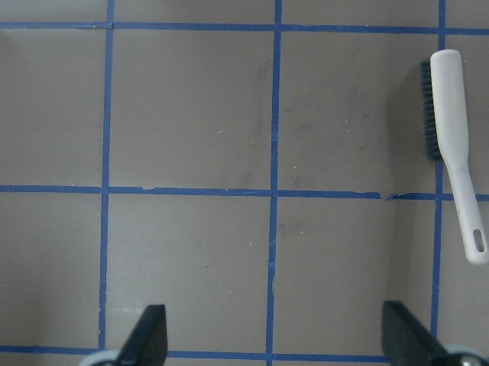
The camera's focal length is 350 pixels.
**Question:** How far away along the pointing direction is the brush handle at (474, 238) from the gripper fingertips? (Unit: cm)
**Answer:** 26.7 cm

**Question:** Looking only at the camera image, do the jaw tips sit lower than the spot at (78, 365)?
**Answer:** No

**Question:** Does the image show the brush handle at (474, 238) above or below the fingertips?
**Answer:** Above

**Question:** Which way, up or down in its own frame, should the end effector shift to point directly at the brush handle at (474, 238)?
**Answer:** Down

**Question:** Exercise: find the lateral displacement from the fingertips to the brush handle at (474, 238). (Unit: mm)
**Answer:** Right by 262 mm

